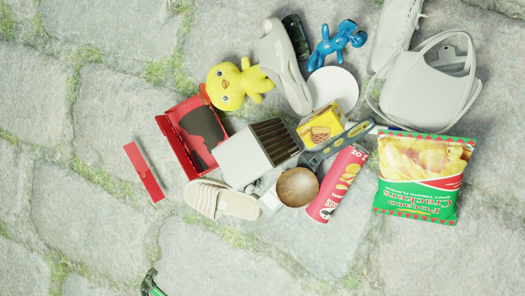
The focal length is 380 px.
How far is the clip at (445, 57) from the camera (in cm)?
84.3
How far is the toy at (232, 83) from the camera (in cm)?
102.7
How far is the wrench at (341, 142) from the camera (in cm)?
94.1
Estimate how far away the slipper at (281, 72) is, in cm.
95.4
